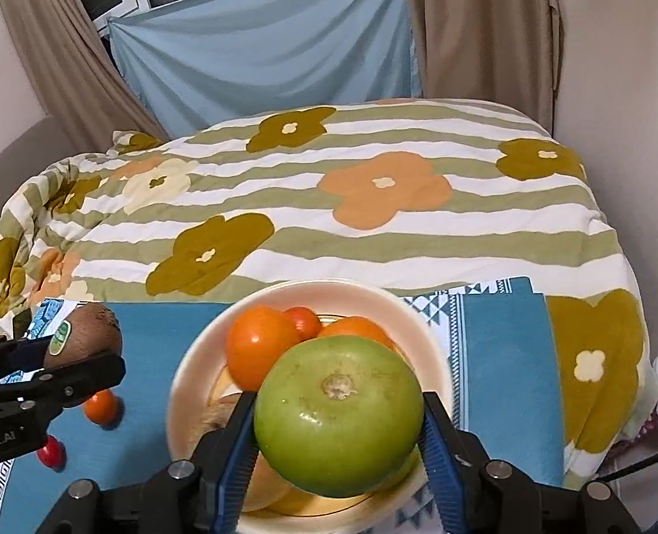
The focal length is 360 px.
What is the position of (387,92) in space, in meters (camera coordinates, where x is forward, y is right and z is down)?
(1.346, 0.235, -0.736)

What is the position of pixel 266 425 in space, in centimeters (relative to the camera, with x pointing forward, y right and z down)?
(9.2, -1.8, 4.4)

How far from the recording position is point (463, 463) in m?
0.071

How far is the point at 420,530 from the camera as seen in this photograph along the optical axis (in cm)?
16.8

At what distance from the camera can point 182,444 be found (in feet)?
0.684

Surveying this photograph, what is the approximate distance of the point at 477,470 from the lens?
6.8cm

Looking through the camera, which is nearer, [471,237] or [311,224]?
[471,237]

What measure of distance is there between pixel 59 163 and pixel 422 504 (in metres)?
1.657

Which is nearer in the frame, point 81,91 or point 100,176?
point 100,176

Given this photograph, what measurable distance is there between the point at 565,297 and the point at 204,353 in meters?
0.497

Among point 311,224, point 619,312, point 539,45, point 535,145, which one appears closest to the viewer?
point 619,312

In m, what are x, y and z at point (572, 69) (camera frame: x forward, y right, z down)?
(0.803, 0.758, -0.666)

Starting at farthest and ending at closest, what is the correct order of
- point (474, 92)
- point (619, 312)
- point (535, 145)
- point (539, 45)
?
point (474, 92) → point (539, 45) → point (535, 145) → point (619, 312)

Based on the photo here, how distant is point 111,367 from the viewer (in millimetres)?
153

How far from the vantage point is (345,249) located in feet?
2.135

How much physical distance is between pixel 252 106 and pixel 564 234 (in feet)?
4.411

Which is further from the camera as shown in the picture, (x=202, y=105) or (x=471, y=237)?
(x=202, y=105)

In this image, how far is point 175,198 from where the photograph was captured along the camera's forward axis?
3.069 feet

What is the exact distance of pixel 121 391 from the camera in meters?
0.288

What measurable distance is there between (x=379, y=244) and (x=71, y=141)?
1.681 m

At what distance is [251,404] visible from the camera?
4.04 inches

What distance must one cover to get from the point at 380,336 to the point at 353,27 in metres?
1.368

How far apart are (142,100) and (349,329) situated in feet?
5.678
